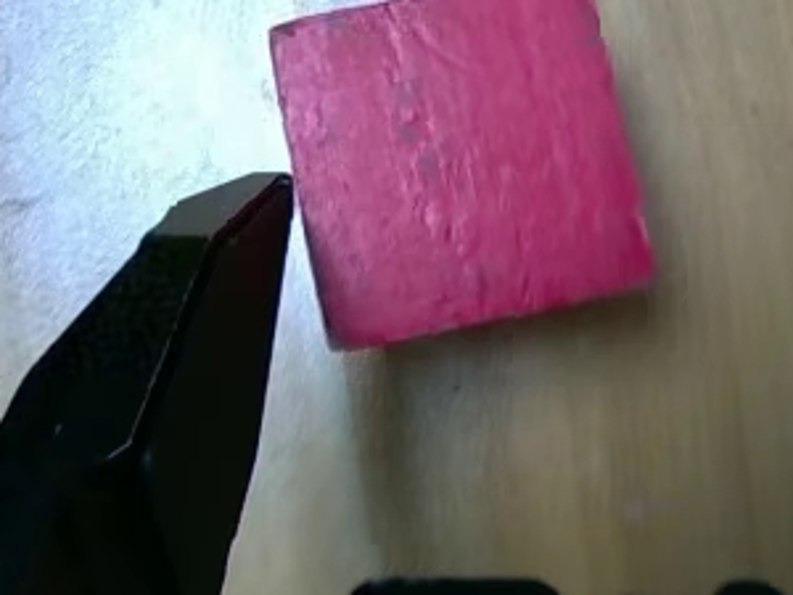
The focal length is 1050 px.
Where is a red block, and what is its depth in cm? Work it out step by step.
Position in the image: (466, 175)
Opposite edges: (296, 192), (622, 122)
Span in the image = √((622 - 296)² + (192 - 122)²) = 333 px
Real span ≈ 3.7 cm
Distance = focal length · real span / span in the image = 1050 · 3.7 / 333 = 11.7 cm
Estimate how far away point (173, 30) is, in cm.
16.0
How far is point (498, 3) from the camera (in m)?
0.119
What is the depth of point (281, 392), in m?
0.154
